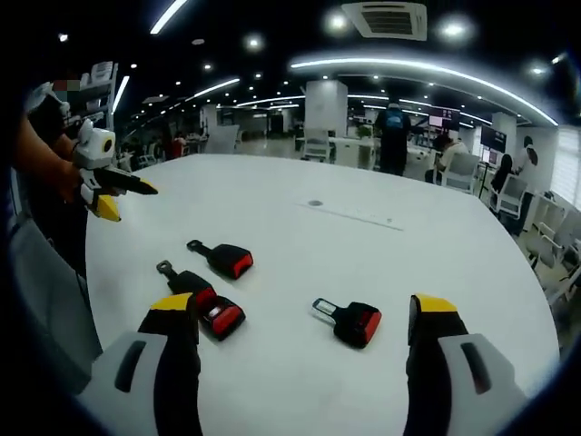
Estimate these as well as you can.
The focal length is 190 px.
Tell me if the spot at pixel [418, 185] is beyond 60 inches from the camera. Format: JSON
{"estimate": false}
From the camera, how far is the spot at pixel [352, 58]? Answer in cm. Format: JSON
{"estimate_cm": 308.0}
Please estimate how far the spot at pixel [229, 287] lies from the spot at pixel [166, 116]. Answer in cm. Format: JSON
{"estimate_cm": 683.3}
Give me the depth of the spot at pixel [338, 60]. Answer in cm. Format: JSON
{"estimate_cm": 326.0}
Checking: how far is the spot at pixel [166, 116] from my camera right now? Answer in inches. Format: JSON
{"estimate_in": 180.7}
